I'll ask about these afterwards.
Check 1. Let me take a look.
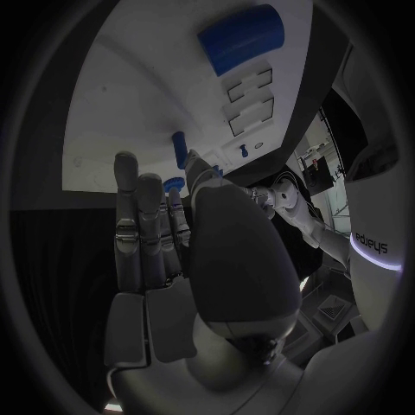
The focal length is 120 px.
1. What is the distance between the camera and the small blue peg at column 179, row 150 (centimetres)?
13.3 cm
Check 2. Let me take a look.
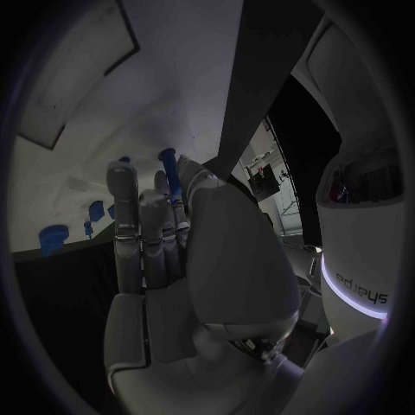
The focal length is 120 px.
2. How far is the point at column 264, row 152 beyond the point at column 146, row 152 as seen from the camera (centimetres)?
130.6 cm
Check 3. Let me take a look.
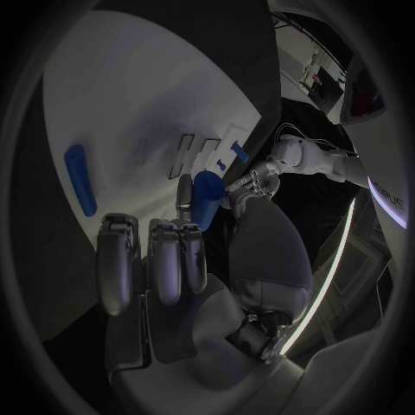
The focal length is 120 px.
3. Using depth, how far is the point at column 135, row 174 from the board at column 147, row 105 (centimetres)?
5.6 cm
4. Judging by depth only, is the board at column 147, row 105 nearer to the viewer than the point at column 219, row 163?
yes
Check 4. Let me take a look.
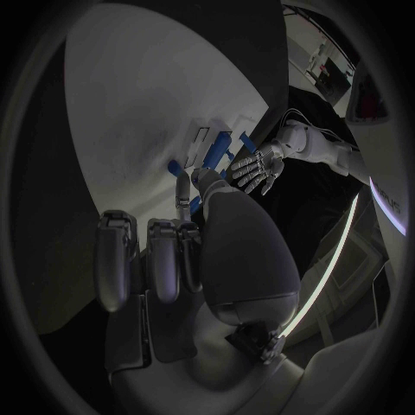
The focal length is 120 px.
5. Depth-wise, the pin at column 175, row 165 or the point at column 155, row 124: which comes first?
the point at column 155, row 124
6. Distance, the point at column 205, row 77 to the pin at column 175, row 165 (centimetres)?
8.8 cm
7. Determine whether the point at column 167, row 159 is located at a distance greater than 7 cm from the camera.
yes
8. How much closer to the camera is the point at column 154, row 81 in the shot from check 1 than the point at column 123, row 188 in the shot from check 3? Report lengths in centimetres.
2.9 cm
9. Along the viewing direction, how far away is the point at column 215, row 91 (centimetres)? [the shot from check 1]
10.2 cm
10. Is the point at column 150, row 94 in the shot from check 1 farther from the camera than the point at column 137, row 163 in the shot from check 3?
no
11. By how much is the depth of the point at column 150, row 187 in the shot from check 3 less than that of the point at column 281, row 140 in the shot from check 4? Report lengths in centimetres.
17.9 cm
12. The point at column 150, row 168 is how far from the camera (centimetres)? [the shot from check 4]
12.4 cm
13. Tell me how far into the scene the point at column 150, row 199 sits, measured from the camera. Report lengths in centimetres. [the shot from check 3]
15.0 cm
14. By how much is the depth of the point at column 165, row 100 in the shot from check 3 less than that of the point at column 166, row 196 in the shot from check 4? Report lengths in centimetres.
11.9 cm
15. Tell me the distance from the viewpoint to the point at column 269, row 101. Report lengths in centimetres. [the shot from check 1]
11.2 cm
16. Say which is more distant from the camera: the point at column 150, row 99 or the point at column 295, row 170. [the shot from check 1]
the point at column 295, row 170
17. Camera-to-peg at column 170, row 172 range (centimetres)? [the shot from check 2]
12.3 cm
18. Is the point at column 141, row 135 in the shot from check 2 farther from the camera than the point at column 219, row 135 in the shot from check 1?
no
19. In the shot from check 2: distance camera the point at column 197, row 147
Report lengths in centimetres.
16.4 cm
